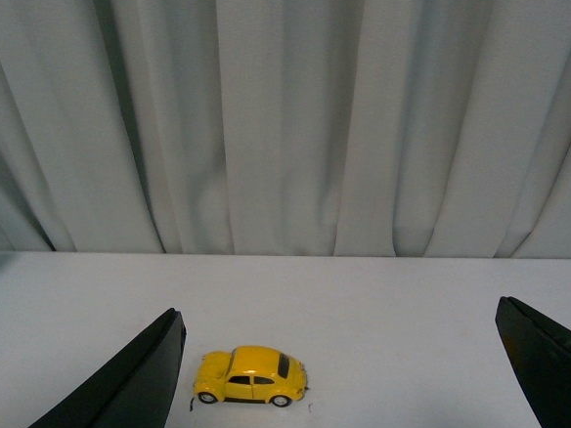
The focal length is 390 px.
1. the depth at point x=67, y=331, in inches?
18 inches
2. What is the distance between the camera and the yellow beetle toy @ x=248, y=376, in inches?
14 inches
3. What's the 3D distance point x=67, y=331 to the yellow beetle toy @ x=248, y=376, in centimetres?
24 centimetres
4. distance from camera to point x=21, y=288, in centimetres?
52 centimetres
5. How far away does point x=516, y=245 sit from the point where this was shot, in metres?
0.54 metres
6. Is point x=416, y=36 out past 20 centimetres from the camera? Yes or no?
yes
